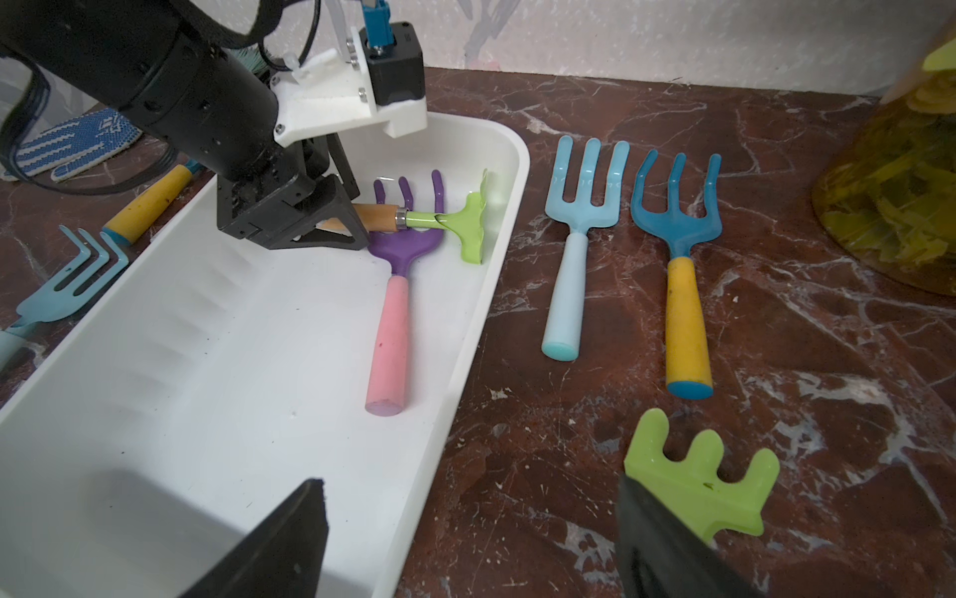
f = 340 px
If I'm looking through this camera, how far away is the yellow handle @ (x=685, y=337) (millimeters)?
226 millimeters
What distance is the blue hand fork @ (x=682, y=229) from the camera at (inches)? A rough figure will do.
11 inches
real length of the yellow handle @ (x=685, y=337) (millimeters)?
101 millimeters
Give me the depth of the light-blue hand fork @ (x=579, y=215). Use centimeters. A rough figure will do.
30 centimeters
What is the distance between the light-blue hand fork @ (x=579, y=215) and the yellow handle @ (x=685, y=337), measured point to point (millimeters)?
131 millimeters
